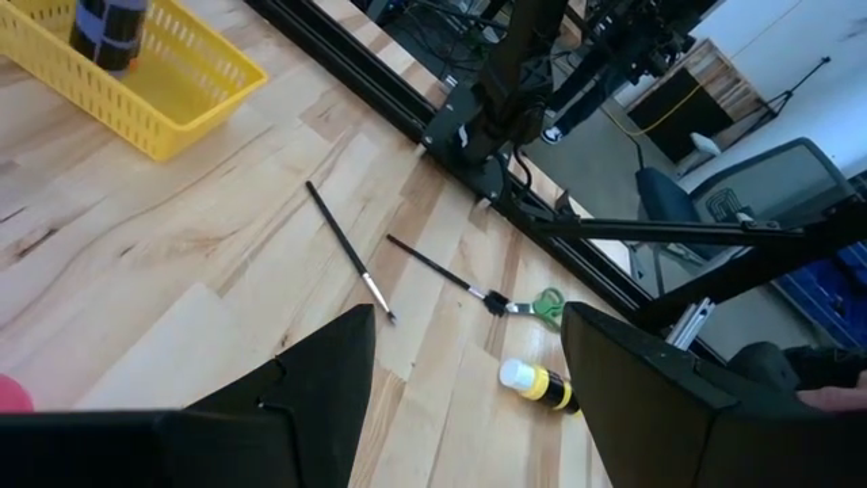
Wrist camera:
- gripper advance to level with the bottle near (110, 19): 236 mm.
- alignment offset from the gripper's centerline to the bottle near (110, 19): Left by 235 mm, up by 101 mm.
